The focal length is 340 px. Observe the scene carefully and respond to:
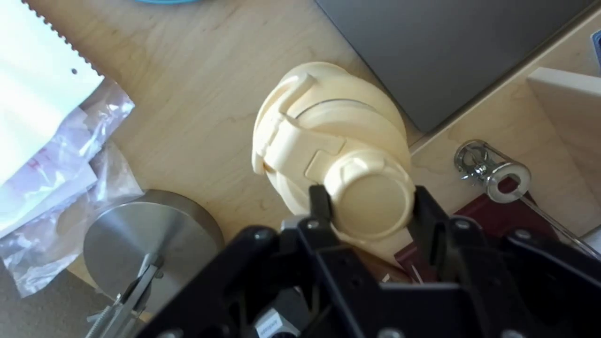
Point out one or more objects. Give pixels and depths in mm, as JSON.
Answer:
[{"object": "cap", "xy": [373, 208], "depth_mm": 159}]

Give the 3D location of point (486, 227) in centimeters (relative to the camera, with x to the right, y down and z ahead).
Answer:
(23.1, 7.3, 43.5)

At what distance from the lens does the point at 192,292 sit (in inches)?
3.58

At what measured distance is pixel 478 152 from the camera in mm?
400

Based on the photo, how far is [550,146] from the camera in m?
0.417

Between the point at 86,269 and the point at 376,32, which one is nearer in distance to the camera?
the point at 376,32

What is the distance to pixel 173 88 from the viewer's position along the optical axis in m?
0.379

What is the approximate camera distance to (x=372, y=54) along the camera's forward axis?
1.196 feet

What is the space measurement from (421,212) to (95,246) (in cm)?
41.3

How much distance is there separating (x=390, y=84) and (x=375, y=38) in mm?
52

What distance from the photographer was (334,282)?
0.290 feet

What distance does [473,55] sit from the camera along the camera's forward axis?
1.215ft

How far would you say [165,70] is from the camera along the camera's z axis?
0.371m

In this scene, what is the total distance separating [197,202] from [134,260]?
105 mm

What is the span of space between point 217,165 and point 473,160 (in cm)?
30.2

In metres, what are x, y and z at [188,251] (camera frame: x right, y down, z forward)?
(-0.141, 0.101, 0.427)

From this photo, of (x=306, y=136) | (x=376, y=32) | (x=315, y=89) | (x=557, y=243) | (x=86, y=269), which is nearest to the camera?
(x=557, y=243)

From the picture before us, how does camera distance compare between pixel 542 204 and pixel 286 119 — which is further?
pixel 542 204
